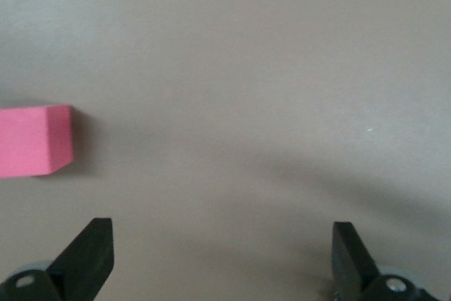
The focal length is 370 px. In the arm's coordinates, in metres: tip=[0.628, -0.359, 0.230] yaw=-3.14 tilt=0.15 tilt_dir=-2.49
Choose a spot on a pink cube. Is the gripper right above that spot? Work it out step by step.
Pink cube: pixel (22, 141)
Where the gripper would land: (210, 161)
Error right in the picture ≈ -0.163 m
Error up in the picture ≈ 0.031 m
Picture right, in the arm's axes = (cos(yaw), sin(yaw)) = (cos(-3.14), sin(-3.14)) = (-1.000, -0.002)
Picture up, in the arm's axes = (-sin(yaw), cos(yaw)) = (0.002, -1.000)
Move = error right * picture right + error up * picture up = -0.163 * (-1.000, -0.002) + 0.031 * (0.002, -1.000) = (0.163, -0.031) m
Target = tip + move = (0.628, -0.359) + (0.163, -0.031) = (0.791, -0.390) m
Length of the move = sqrt(0.163^2 + (-0.031)^2) = 0.166 m
Lined up (within 0.02 m)? 0.166 >= 0.02, so no
